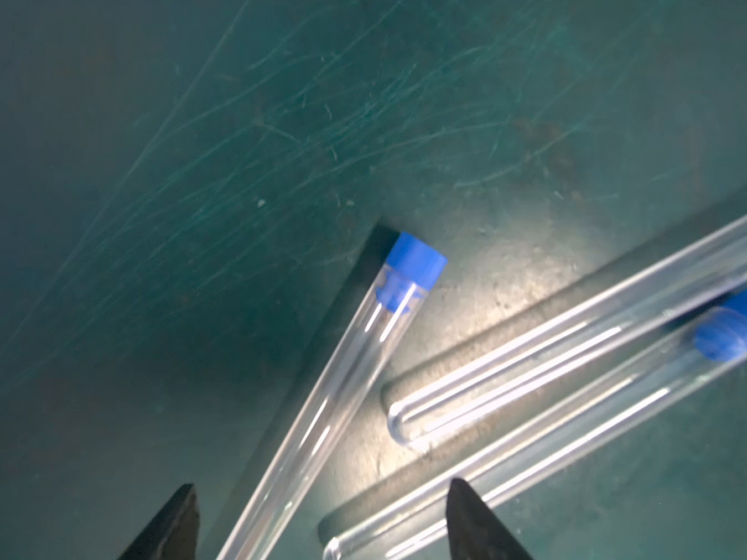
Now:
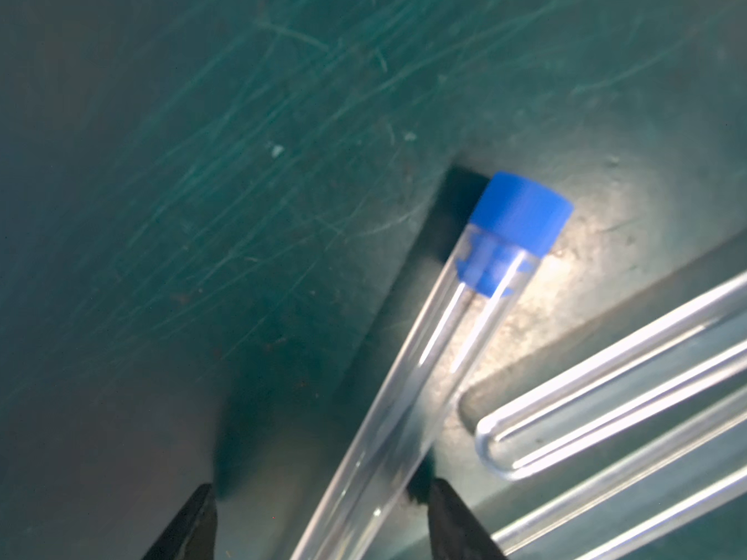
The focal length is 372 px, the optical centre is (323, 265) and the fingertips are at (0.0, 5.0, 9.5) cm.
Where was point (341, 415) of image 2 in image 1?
[291, 395]
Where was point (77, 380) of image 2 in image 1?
[96, 354]
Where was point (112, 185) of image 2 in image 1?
[143, 214]
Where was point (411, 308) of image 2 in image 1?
[346, 319]
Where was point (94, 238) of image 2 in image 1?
[126, 249]
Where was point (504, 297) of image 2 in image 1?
[404, 314]
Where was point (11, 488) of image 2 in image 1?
[28, 439]
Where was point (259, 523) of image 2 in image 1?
[223, 479]
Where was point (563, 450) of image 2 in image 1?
[451, 424]
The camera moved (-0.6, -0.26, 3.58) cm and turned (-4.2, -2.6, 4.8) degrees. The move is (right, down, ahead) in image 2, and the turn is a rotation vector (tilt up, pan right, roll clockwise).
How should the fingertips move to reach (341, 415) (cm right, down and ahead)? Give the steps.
In image 1: (291, 395)
Lens distortion: small
With the camera's turn undone = (291, 395) rotated by (4.2, 2.6, -4.8) degrees = (318, 366)
Disparity in y = 366 - 415 = -49 px
Pixels from centre = 366 - 265 = 101 px
Depth = (focal length * move down - pixels from centre * move ahead) / disparity = (372 * (-0.26) - 101 * 3.58) / (-49) = (-96.72 - 361.58) / (-49) = -458.3 / (-49) = 9.4 cm
Right of the camera ~ 0.5 cm
Down from the camera ~ 3.5 cm
From the fingertips = (right, down, depth) - fingertips = (0.5, 3.5, 9.4) - (0.0, 5.0, 9.5) = (0.5, -1.5, -0.1) cm
Would the fingertips close on that exact spot? maybe
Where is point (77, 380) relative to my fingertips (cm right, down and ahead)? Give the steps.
In image 1: (96, 354)
Lens distortion: small
With the camera's turn undone = (96, 354) rotated by (4.2, 2.6, -4.8) degrees = (129, 341)
Disparity in x = 129 - 77 = 52 px
Pixels from centre = 129 - 323 = -194 px
Depth = (focal length * move right - pixels from centre * move ahead) / disparity = (372 * (-0.6) - (-194) * 3.58) / 52 = (-223.2 - (-694.52)) / 52 = 471.32 / 52 = 9.1 cm
Right of the camera ~ -6.0 cm
Down from the camera ~ 2.6 cm
From the fingertips = (right, down, depth) - fingertips = (-6.0, 2.6, 9.1) - (0.0, 5.0, 9.5) = (-6.0, -2.4, -0.4) cm
Would the fingertips close on that exact spot? no
